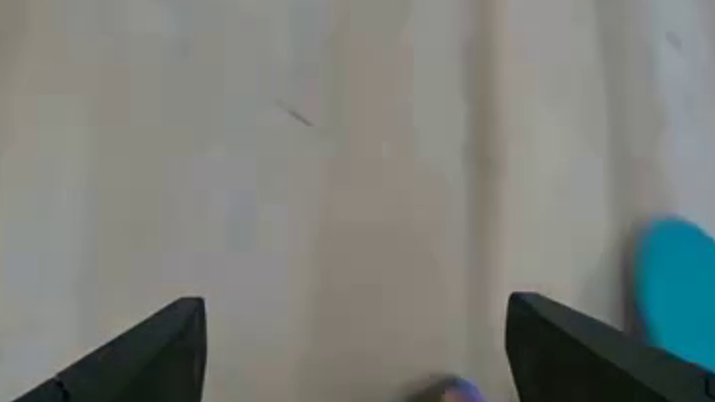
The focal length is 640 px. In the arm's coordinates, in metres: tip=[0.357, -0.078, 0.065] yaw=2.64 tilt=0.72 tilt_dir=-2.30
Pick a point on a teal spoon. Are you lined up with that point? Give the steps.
Teal spoon: pixel (688, 294)
Where the gripper would land if it went straight down: (282, 359)
Gap right in the picture ≈ 0.125 m
Gap up in the picture ≈ 0.020 m
Picture right, in the arm's axes = (cos(yaw), sin(yaw)) = (cos(2.64), sin(2.64)) = (-0.877, 0.481)
Picture up, in the arm's axes = (-sin(yaw), cos(yaw)) = (-0.481, -0.877)
Move = gap right × picture right + gap up × picture up = 0.125 × (-0.877, 0.481) + 0.020 × (-0.481, -0.877) = (-0.119, 0.043) m
New position = tip + move = (0.357, -0.078) + (-0.119, 0.043) = (0.238, -0.035) m
Length of the move = √((-0.119)² + 0.043²) = 0.127 m
Lined up (within 0.02 m)? 0.127 ≥ 0.02, so no
